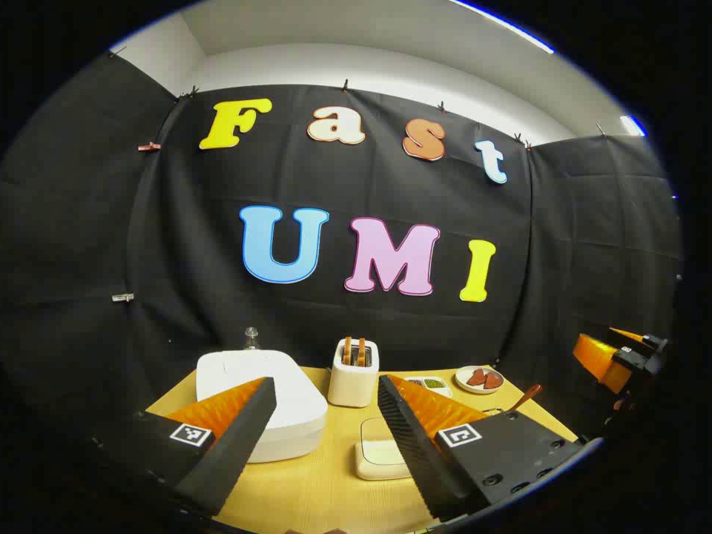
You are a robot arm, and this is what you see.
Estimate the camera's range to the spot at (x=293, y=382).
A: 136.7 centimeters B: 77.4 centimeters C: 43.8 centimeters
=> C
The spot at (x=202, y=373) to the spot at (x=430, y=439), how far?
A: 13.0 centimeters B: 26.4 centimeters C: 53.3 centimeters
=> C
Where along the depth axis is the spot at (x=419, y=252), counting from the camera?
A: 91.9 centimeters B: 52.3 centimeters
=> A
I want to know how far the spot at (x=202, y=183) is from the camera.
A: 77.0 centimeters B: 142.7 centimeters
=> A
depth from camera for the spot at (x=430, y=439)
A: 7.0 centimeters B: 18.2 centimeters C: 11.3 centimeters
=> A
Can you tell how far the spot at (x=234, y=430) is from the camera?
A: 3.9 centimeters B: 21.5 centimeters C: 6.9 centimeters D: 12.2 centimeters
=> C
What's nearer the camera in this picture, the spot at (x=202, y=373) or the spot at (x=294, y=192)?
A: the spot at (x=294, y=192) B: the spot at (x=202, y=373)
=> B
